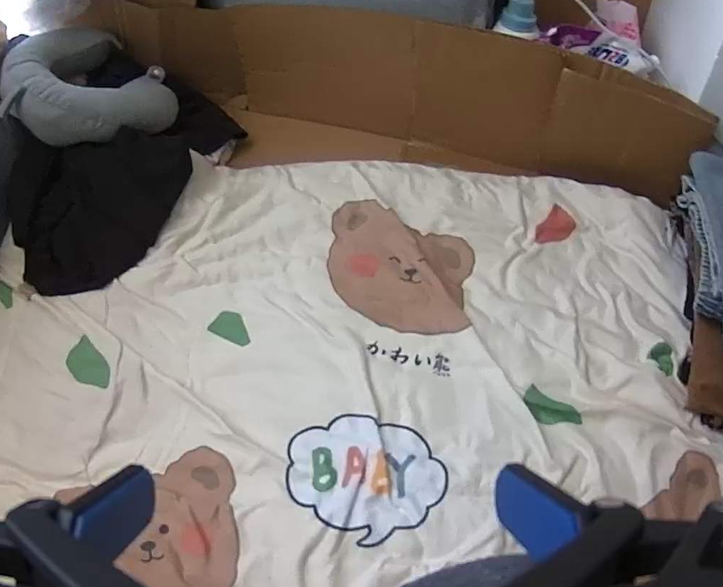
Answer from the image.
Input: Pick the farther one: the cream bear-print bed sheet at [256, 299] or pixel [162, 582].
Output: the cream bear-print bed sheet at [256, 299]
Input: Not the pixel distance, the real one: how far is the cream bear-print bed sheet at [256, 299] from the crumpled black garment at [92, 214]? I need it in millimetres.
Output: around 263 millimetres
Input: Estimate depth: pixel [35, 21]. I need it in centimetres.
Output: around 67.3 centimetres
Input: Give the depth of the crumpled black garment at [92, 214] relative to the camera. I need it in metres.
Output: around 0.647 metres
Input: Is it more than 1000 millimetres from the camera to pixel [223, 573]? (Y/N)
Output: N
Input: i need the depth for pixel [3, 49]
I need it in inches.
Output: around 24.4 inches
